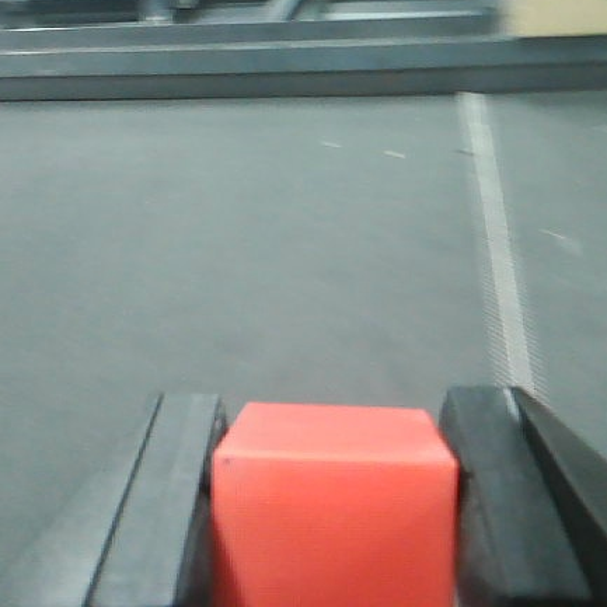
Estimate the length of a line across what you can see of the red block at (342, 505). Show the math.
Real size: about 3.2 cm
Edges: (212, 505), (454, 505)
Size in the image = 454 - 212 = 242 px
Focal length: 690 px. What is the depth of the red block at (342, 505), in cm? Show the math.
Distance = focal length * real size / size in the image = 690 * 3.2 / 242 = 9.1 cm
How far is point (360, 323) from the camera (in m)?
0.603
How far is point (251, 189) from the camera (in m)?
0.831
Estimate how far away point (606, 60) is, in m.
0.985
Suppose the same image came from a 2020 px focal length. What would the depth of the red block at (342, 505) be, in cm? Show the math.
Distance = focal length * real size / size in the image = 2020 * 3.2 / 242 = 26.7 cm
